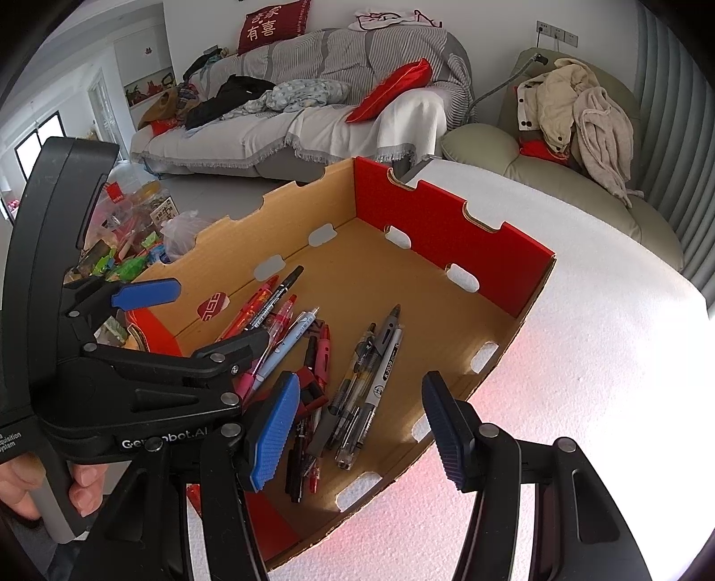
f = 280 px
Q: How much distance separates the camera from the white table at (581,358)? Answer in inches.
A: About 8.4in from the camera.
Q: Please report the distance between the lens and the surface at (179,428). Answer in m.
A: Close to 0.073m.
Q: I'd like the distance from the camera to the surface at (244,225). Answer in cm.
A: 24.3cm or so.
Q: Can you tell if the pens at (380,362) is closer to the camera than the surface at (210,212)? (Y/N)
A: Y.
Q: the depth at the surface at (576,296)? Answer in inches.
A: About 10.3in from the camera.
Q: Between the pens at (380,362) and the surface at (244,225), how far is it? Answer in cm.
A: They're about 18.1cm apart.
